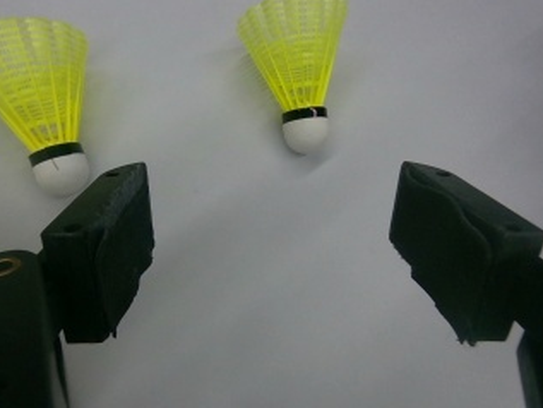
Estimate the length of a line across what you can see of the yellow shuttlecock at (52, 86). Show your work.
Physical size: about 4.8 cm
Edge pixels: (4, 121), (84, 65)
Size in the image = sqrt((84 - 4)^2 + (121 - 65)^2) = 98 px
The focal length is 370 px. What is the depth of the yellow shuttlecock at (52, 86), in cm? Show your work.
Distance = focal length * physical size / size in the image = 370 * 4.8 / 98 = 18.1 cm
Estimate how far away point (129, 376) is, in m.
0.180
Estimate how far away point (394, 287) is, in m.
0.208
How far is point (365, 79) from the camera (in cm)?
24.7
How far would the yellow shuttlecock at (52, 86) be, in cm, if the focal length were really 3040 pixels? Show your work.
Distance = focal length * physical size / size in the image = 3040 * 4.8 / 98 = 148.9 cm
